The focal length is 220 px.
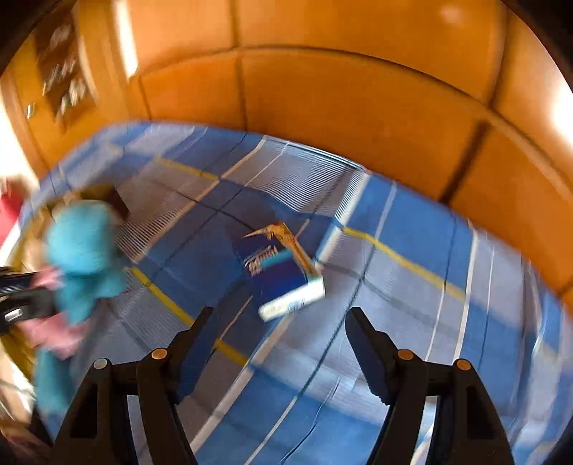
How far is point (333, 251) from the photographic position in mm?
203

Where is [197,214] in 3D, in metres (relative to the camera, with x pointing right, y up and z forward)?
(-0.094, 0.040, 0.234)

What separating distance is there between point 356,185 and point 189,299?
21.8 centimetres

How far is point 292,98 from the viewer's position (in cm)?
28.2

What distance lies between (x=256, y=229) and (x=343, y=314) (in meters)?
0.118

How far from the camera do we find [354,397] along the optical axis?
13.3 cm

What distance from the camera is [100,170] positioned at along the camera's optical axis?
0.347 meters

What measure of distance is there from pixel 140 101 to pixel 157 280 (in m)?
0.632

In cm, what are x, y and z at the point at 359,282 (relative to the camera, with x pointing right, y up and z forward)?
(6.9, -2.9, 18.7)

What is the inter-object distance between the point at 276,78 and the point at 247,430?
42.1cm

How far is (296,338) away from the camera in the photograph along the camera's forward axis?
0.525 feet

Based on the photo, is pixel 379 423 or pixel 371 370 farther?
pixel 379 423

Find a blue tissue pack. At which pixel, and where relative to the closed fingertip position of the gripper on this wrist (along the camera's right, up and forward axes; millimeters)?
(276, 272), offset (-5, 20, 32)

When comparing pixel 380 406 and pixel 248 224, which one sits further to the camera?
pixel 248 224

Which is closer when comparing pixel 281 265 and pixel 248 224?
pixel 281 265

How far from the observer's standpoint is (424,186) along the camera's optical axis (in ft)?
0.888

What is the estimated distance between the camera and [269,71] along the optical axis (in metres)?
0.258

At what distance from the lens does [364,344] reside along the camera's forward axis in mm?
82
